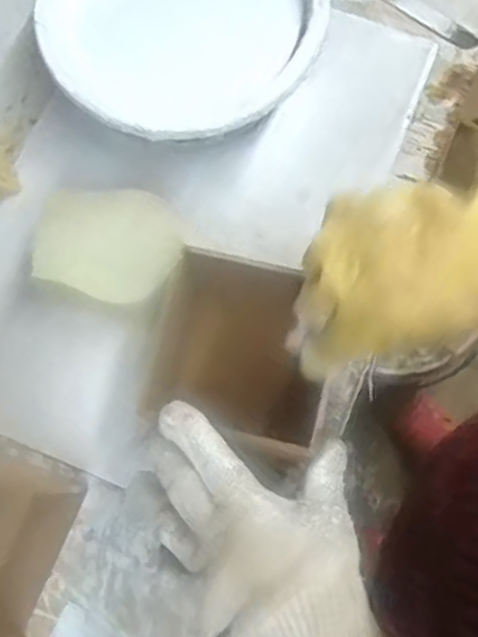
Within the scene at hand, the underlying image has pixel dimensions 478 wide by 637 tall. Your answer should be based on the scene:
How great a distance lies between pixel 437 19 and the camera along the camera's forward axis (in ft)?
1.917

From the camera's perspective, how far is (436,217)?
0.317 metres

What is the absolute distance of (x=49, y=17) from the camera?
0.505 m

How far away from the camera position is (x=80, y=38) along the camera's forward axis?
1.645 ft

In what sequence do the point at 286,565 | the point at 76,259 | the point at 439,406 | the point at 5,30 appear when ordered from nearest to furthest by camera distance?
the point at 286,565 < the point at 76,259 < the point at 5,30 < the point at 439,406

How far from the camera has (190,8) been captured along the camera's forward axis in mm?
526

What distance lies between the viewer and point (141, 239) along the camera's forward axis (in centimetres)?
48.4

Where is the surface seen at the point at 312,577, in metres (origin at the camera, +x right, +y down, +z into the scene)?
(0.038, 0.133, 0.330)

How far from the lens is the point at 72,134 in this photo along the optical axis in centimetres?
56.4

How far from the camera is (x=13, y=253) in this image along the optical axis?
54.9 cm

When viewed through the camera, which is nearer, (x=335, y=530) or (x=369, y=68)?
(x=335, y=530)

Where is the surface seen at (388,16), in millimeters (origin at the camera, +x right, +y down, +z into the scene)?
(135, -272, 588)

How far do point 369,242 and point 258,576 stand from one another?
0.591 ft

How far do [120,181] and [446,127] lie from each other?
28.3 centimetres

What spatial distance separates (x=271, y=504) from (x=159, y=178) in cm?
30.1

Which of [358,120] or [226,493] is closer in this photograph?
[226,493]

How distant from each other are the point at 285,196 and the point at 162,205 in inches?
4.08

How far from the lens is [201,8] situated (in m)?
0.527

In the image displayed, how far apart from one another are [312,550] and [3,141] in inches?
17.45

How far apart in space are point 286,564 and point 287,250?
0.263 m

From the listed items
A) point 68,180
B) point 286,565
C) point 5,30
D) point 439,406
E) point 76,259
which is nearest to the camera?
point 286,565

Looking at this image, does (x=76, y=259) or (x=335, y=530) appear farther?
(x=76, y=259)

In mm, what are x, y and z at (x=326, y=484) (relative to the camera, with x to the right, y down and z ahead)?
(51, 97, 376)
